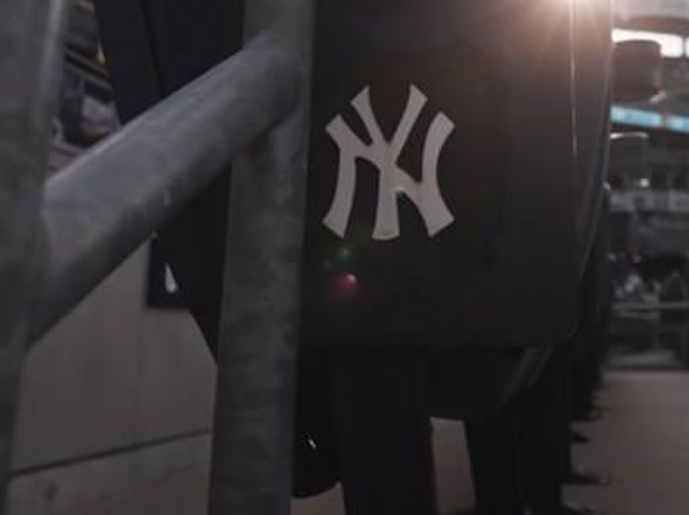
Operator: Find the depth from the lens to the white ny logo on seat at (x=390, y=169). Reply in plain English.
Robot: 79.9 cm, roughly.
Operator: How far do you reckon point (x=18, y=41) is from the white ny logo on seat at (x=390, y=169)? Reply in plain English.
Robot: They're about 40.2 cm apart.
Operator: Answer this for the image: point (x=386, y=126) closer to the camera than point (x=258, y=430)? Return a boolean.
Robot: False
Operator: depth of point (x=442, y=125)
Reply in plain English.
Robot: 80.3 cm.
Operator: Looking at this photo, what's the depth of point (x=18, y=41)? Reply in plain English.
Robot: Depth: 41.8 cm.
